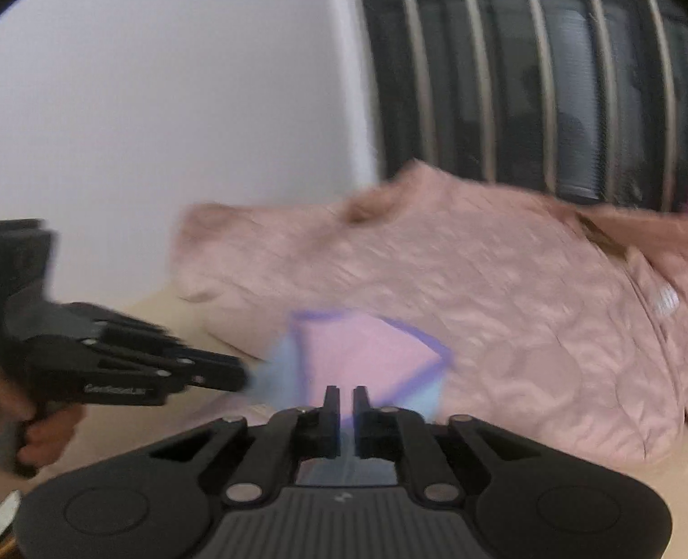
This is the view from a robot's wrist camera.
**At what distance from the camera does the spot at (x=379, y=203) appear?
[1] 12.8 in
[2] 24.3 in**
2

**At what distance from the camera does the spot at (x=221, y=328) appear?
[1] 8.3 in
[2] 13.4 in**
2

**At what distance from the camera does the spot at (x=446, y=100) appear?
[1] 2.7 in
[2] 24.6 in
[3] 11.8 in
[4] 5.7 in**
2

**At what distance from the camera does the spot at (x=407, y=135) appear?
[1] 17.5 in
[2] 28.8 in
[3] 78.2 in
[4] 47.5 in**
2

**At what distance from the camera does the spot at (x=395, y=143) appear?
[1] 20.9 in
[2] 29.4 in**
2

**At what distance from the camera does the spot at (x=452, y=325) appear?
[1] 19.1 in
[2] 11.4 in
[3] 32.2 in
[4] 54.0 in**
2

